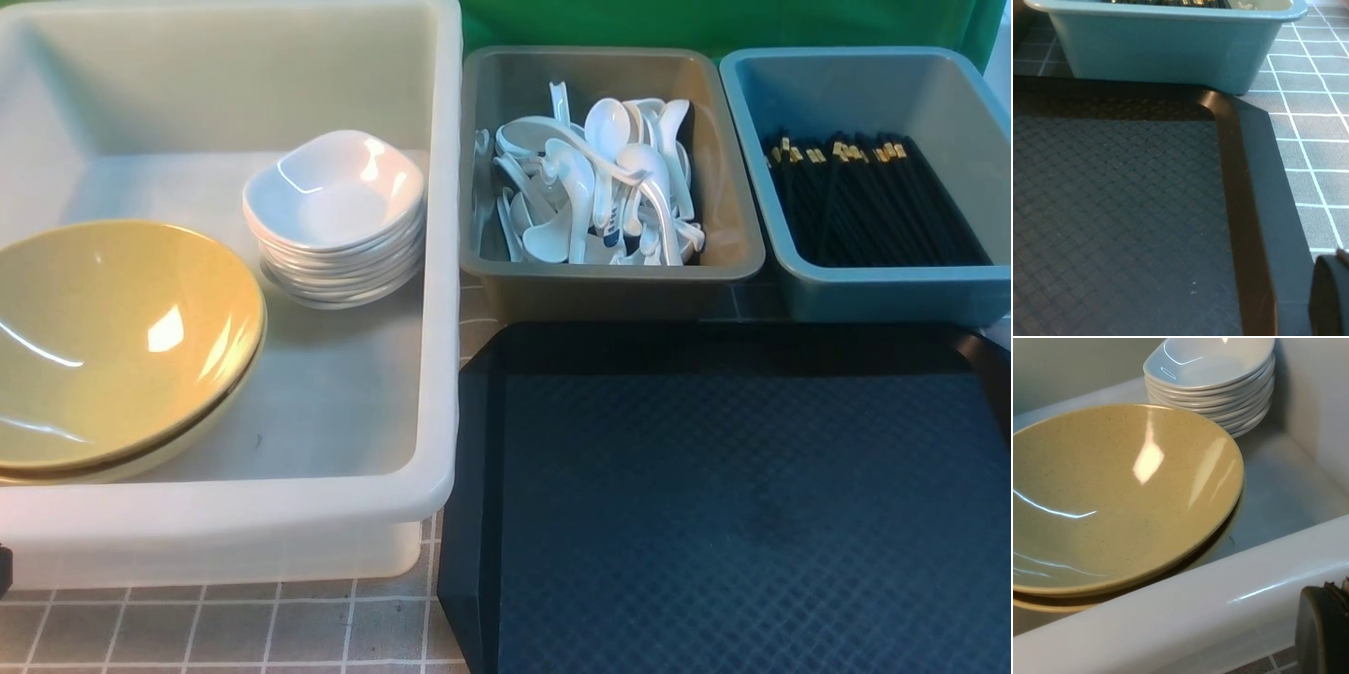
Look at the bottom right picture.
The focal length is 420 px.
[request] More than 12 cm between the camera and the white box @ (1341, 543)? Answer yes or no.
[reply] yes
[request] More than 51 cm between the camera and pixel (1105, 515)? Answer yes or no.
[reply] no
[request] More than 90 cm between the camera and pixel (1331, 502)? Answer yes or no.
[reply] no
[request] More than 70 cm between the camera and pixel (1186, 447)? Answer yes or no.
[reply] no
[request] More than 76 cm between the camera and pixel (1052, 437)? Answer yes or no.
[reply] no
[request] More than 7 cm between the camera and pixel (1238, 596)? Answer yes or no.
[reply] yes
